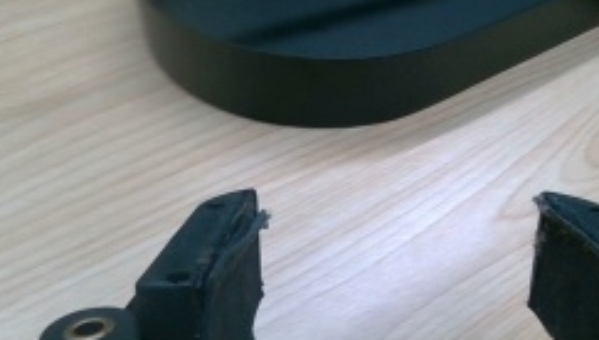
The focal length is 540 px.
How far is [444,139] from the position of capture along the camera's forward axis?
194 millimetres

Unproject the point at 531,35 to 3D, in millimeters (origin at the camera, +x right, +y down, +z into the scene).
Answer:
(96, -56, 216)

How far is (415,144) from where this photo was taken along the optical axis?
0.192 meters

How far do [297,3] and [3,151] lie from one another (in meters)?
0.136

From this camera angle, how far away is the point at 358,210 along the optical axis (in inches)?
6.75

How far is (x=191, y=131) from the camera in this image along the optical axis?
0.196m

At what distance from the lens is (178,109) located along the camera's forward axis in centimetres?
20.4

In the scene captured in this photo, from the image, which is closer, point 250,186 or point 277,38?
point 250,186

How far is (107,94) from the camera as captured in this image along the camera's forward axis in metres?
0.209

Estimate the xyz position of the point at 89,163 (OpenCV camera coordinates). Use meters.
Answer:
(-0.069, -0.002, 0.185)

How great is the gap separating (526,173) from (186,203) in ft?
0.382

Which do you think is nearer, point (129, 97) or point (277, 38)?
point (129, 97)

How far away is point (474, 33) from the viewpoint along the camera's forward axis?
193mm

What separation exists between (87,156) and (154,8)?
0.056 metres

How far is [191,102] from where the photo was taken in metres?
0.207

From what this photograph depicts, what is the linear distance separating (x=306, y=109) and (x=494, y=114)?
7.4cm

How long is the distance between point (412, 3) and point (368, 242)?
14.1 cm

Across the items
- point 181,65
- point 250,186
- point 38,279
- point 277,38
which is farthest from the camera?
point 277,38

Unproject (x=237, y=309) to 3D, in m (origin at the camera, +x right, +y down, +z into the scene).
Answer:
(-0.010, 0.022, 0.084)

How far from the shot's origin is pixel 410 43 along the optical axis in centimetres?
23.4

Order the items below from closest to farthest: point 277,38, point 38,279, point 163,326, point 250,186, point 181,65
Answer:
point 163,326 < point 38,279 < point 250,186 < point 181,65 < point 277,38

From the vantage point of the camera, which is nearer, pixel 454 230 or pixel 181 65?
pixel 454 230

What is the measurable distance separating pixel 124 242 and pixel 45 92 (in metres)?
0.080
